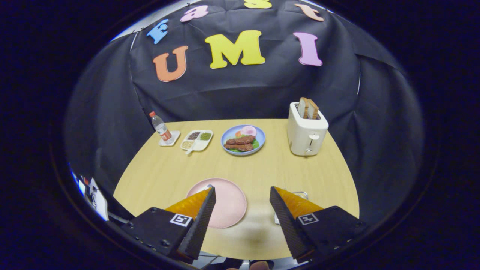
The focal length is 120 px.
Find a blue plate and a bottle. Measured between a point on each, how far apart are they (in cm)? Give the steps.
Blue plate: at (229, 135), depth ≈ 59.0 cm
Bottle: at (157, 122), depth ≈ 50.9 cm
Offset in the image plane ≈ 38.7 cm
Depth offset = 59.0 - 50.9 = 8.1 cm
Distance = √(offset in the image plane² + depth offset²) = √(38.7² + 8.1²) = 39.5 cm
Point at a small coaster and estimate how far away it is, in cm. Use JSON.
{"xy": [175, 133], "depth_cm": 65.5}
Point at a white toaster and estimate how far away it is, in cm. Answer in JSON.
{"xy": [305, 129], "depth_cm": 35.8}
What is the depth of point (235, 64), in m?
0.598
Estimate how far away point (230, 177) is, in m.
0.413
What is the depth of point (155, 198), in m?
0.320
